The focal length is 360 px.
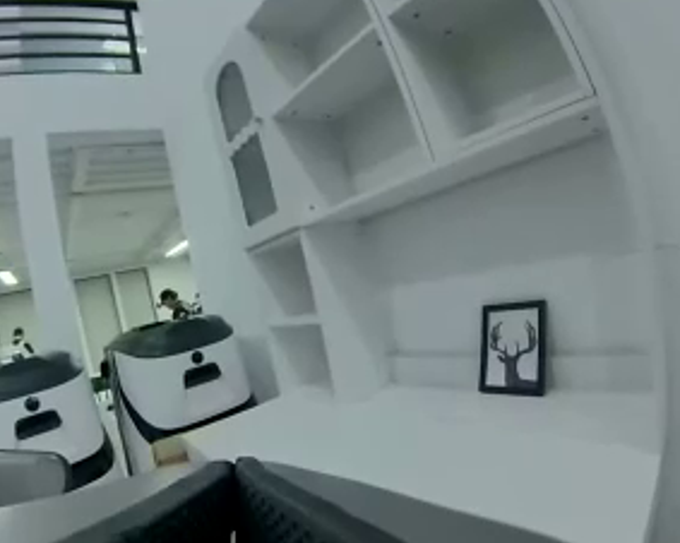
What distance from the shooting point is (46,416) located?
0.946m

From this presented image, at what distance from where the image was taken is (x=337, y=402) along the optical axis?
1052 millimetres

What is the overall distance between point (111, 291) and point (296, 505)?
177.19 inches

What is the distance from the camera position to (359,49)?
0.786m

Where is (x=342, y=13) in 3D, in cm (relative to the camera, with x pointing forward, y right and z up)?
(103.3, 4.6, 80.7)

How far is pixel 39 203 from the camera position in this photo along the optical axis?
5.303ft

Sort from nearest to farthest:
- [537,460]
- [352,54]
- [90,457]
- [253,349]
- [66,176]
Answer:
[537,460] < [352,54] < [90,457] < [253,349] < [66,176]

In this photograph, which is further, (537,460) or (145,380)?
(145,380)

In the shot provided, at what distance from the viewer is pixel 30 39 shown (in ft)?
5.723

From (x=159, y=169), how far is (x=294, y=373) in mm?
2905

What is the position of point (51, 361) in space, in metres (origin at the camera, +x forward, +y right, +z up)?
(1.048, -1.053, -0.343)

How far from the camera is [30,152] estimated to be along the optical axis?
160.1cm

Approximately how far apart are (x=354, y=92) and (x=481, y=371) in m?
0.804

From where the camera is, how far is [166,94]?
81.40 inches

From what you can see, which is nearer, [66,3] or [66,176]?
[66,3]

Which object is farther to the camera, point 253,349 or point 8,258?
point 8,258

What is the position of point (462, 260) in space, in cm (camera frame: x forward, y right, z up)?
(96.2, 31.7, 2.8)

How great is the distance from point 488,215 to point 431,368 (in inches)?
17.56

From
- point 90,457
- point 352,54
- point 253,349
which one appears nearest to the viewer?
point 352,54

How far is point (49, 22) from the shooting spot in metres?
1.879

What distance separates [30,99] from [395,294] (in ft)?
7.921

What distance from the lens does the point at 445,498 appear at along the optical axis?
20.98 inches

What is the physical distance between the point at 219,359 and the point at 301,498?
149.3 cm
